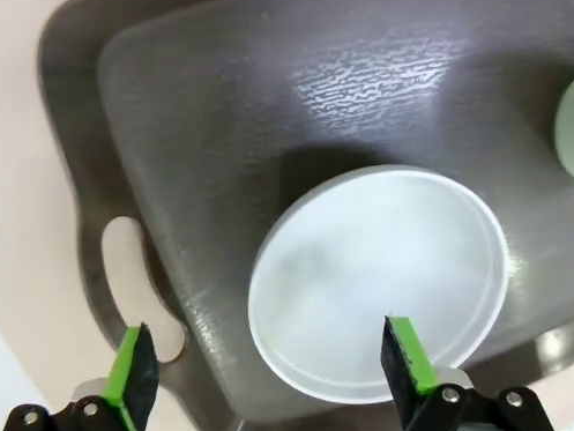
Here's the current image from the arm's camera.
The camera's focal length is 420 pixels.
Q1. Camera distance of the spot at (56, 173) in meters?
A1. 0.195 m

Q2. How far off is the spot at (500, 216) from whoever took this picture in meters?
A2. 0.219 m

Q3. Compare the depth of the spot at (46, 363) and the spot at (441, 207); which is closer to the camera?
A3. the spot at (441, 207)

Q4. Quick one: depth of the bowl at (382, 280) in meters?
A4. 0.212 m

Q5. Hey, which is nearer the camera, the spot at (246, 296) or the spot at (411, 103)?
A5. the spot at (411, 103)

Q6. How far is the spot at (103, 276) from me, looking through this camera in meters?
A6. 0.187 m

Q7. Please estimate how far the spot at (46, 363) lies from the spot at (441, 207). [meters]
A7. 0.261 m

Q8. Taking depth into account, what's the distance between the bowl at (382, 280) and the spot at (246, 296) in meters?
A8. 0.073 m

